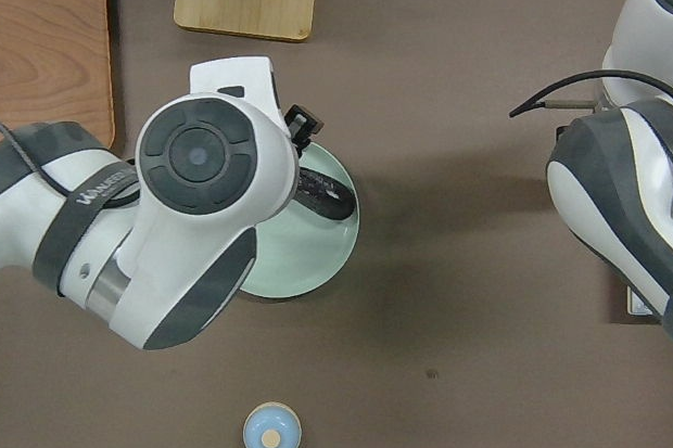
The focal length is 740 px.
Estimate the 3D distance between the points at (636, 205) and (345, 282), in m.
0.409
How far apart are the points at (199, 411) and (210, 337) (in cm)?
8.3
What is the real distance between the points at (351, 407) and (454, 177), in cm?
28.6
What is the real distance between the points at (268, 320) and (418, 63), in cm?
34.6
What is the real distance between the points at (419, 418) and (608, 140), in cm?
44.8
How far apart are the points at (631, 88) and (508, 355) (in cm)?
37.3
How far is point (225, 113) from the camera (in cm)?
43.7
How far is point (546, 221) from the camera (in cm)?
85.0
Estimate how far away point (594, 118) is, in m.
0.516
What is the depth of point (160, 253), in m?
0.454
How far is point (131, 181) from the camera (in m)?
0.489
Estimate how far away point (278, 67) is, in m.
0.869
